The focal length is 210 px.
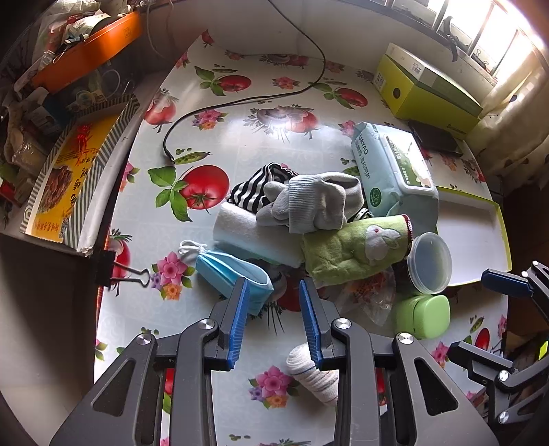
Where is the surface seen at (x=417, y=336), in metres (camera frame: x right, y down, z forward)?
(0.157, 0.116, 0.169)

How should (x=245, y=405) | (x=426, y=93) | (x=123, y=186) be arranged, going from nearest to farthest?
(x=245, y=405)
(x=123, y=186)
(x=426, y=93)

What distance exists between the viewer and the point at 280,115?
317 millimetres

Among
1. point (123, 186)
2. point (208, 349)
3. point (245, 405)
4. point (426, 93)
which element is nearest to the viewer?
point (208, 349)

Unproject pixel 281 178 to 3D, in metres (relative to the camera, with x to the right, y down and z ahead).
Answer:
(0.009, -0.053, 0.212)

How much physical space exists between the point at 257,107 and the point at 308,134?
10.6 centimetres

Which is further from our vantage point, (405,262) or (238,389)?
(405,262)

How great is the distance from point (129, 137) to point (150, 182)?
0.494 ft

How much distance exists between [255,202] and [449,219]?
32.8cm

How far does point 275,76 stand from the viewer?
365 millimetres

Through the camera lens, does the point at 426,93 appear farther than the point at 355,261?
Yes

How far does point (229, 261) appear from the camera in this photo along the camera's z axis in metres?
0.207

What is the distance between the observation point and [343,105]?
34.4 centimetres

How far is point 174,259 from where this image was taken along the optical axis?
0.232 meters

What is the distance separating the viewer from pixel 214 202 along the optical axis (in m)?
0.258

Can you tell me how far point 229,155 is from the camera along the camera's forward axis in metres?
0.283

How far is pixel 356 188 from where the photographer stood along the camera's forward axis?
18.8 centimetres

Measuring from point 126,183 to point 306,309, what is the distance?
0.300 metres

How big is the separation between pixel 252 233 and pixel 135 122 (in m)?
0.355

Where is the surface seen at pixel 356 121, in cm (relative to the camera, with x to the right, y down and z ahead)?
(15.2, -19.9, 32.8)

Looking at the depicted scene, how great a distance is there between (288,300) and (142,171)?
274 millimetres

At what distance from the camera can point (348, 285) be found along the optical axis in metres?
0.213
